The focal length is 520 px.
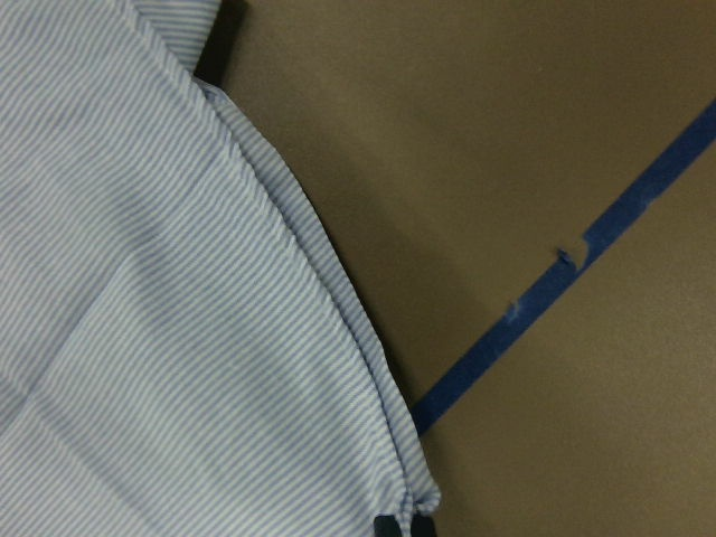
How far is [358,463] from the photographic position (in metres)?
0.171

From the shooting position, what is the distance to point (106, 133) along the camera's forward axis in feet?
0.620

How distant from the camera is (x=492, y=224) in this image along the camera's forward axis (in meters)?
0.183

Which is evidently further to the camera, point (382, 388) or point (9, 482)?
point (9, 482)

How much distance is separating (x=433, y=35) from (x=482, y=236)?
2.86 inches

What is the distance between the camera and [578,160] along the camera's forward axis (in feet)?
0.584

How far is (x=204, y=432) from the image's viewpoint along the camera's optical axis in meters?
0.183

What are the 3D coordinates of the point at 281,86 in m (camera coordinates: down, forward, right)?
(-0.066, 0.188, -0.028)

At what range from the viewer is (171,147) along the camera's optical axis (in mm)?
184

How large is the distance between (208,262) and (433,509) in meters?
0.112

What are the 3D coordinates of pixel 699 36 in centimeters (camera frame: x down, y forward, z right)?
(-7.7, 17.1, 11.3)

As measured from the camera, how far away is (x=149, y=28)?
0.187m

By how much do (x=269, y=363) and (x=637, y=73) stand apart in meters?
0.159

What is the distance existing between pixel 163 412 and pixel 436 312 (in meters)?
0.105

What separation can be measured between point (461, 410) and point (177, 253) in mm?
118

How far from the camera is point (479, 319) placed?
0.186m

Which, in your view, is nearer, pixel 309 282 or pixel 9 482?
pixel 309 282

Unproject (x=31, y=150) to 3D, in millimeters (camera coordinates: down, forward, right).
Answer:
(-44, 194, -123)

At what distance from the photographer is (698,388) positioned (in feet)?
0.594

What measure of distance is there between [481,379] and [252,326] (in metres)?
0.085
